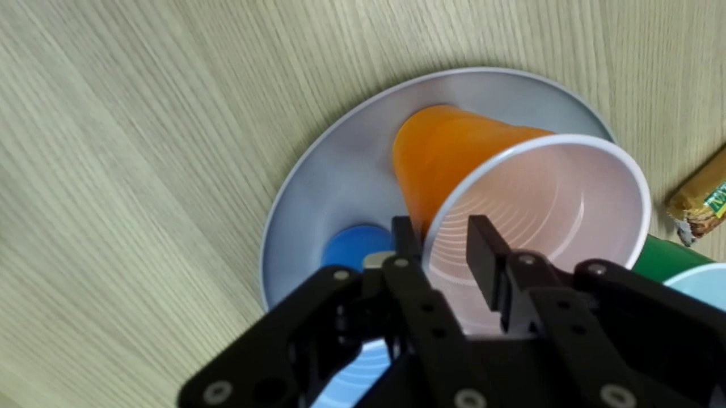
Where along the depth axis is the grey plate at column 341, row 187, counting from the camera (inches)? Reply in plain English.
About 10.3 inches.
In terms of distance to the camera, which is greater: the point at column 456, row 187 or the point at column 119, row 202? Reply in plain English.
That's the point at column 119, row 202.
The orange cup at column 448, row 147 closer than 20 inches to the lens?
Yes.
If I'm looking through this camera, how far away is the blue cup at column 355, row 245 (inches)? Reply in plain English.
I'd say 10.0 inches.
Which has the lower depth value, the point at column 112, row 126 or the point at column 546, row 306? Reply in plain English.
The point at column 546, row 306 sits closer.
